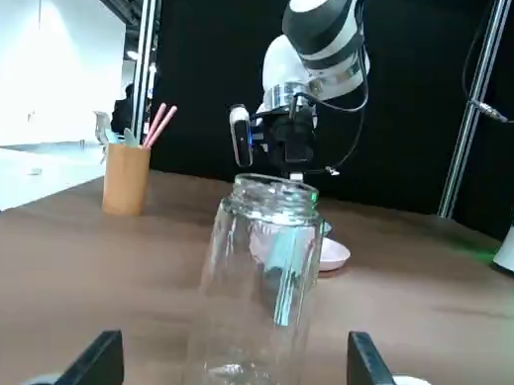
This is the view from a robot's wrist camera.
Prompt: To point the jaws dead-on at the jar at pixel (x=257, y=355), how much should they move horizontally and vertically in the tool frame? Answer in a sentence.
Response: To center the jar at pixel (x=257, y=355) on the tool axis, the gripper moves 0.6 cm right and 5.7 cm down.

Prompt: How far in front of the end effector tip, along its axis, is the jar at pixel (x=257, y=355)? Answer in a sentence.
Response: To be level with the jar at pixel (x=257, y=355), the gripper must still advance 9.3 cm.

